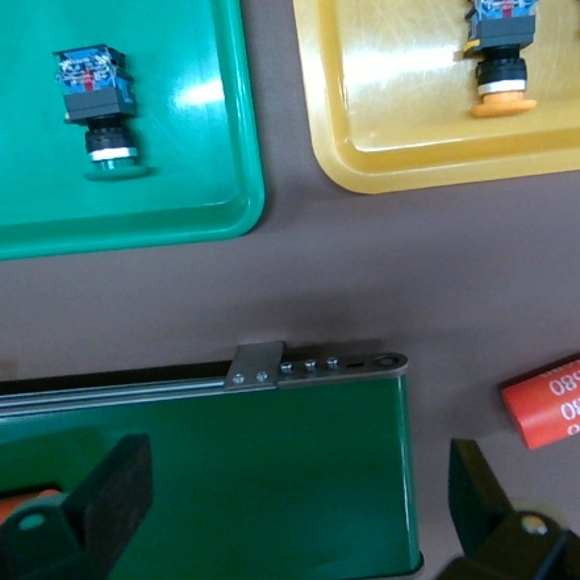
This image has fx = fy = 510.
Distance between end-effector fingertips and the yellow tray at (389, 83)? 24.9 cm
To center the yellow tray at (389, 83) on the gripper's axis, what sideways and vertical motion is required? 4.6 cm to the right; 15.9 cm up
